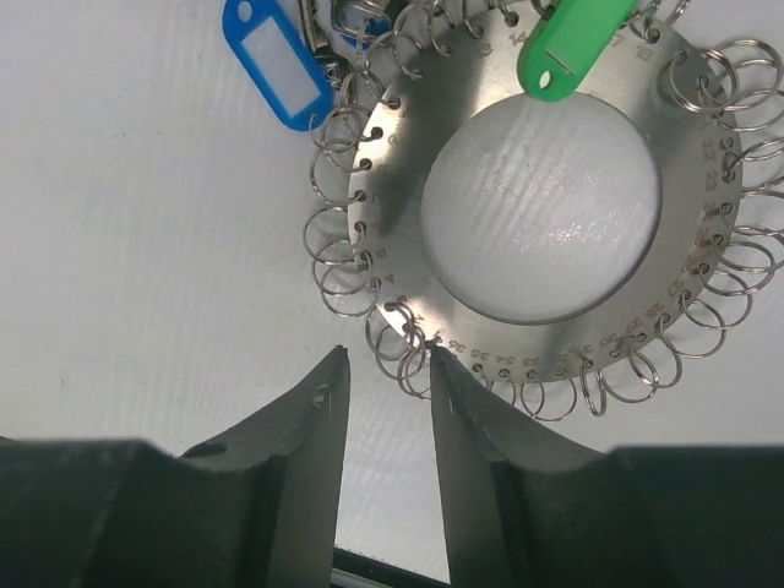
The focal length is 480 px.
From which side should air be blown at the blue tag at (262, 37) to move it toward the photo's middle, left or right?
left

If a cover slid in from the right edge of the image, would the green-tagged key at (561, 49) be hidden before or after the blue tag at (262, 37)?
before

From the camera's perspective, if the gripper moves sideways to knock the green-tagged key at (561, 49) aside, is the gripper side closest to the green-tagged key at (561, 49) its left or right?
right

